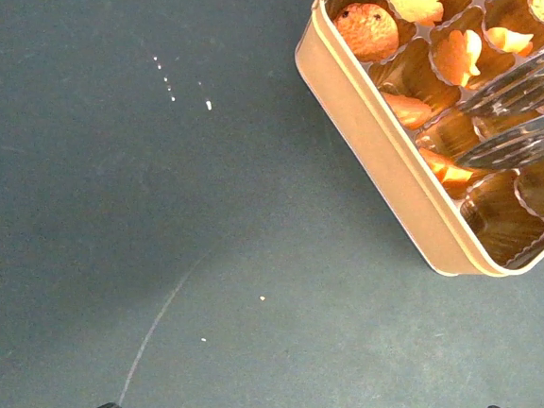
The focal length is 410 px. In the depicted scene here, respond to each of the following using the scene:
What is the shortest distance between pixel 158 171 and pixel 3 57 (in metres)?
0.10

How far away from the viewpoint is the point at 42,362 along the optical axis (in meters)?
0.21

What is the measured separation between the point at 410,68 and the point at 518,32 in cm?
8.1

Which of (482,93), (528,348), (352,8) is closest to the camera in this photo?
(482,93)

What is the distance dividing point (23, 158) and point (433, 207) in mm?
217

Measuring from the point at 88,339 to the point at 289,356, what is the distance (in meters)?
0.10

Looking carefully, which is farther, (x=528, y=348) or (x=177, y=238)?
(x=528, y=348)

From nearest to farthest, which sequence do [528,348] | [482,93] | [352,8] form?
[482,93]
[352,8]
[528,348]

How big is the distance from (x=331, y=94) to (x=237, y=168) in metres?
0.07

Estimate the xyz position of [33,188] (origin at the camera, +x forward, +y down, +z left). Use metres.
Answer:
(0.224, -0.008, 0.124)

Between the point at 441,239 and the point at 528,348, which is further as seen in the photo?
the point at 528,348

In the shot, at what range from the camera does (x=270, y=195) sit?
0.793ft

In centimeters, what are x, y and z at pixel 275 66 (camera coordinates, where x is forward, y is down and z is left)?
(25.6, -8.5, -0.2)

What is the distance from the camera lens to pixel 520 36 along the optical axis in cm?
23.4

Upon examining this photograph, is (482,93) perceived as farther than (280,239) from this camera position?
No

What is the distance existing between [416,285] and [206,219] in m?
0.13

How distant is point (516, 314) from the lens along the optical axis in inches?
9.99

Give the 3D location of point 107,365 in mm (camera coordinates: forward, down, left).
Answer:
(215, 82, 83)

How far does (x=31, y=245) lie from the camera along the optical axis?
0.720ft

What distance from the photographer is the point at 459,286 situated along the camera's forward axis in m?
0.25

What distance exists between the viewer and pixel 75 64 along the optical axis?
0.779 ft

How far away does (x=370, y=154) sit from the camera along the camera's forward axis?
9.27 inches

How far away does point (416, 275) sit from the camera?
247 mm
